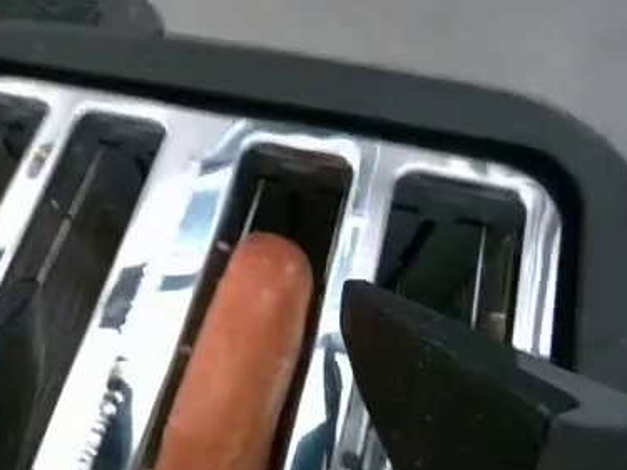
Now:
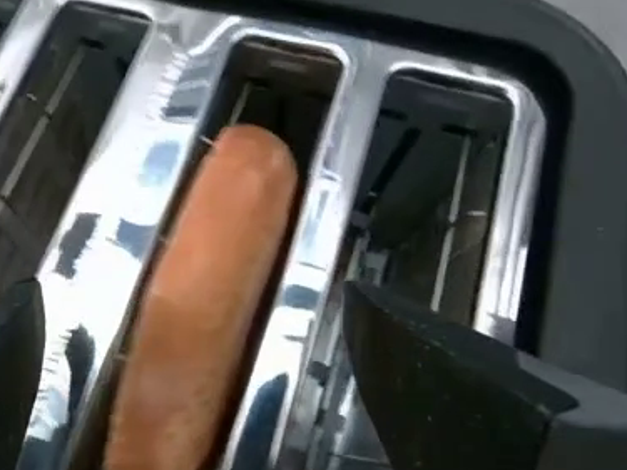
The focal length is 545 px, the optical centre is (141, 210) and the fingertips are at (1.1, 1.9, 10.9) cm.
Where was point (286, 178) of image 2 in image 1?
[302, 284]
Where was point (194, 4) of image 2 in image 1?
[205, 113]
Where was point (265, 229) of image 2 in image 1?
[289, 319]
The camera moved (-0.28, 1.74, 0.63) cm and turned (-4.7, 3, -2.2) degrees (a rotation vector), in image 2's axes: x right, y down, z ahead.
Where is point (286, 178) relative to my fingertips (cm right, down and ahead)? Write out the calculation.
Same point in image 1: (302, 284)
Lens distortion: small
Corrected for the turn = (302, 284) rotated by (4.7, -3, 2.2) degrees = (268, 244)
Disparity in y = 244 - 178 = 66 px
Pixels from centre = 244 - 210 = 34 px
Depth = (focal length · move down - pixels from centre · move ahead) / disparity = (545 · 1.74 - 34 · 0.63) / 66 = (948.3 - 21.42) / 66 = 926.88 / 66 = 14.0 cm
Right of the camera = (x - centre x) · depth / focal length = (286 - 141) · 14.0 / 545 = 3.7 cm
Down from the camera = (y - centre y) · depth / focal length = (178 - 210) · 14.0 / 545 = -0.8 cm
From the fingertips = (right, down, depth) - fingertips = (3.7, -0.8, 14.0) - (1.1, 1.9, 10.9) = (2.6, -2.7, 3.1) cm
If I closed now, would that point be between the fingertips? no
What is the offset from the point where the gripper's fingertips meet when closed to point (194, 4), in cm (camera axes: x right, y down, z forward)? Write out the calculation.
Same point in image 1: (205, 113)
Lens distortion: small
Corrected for the turn = (205, 113) rotated by (4.7, -3, 2.2) degrees = (182, 69)
Disparity in y = 69 - 4 = 65 px
Pixels from centre = 69 - 210 = -141 px
Depth = (focal length · move down - pixels from centre · move ahead) / disparity = (545 · 1.74 - (-141) · 0.63) / 65 = (948.3 - (-88.83)) / 65 = 1037.13 / 65 = 16.0 cm
Right of the camera = (x - centre x) · depth / focal length = (194 - 141) · 16.0 / 545 = 1.6 cm
Down from the camera = (y - centre y) · depth / focal length = (4 - 210) · 16.0 / 545 = -6.0 cm
From the fingertips = (right, down, depth) - fingertips = (1.6, -6.0, 16.0) - (1.1, 1.9, 10.9) = (0.5, -7.9, 5.1) cm
If I closed now, would that point be between the fingertips? no
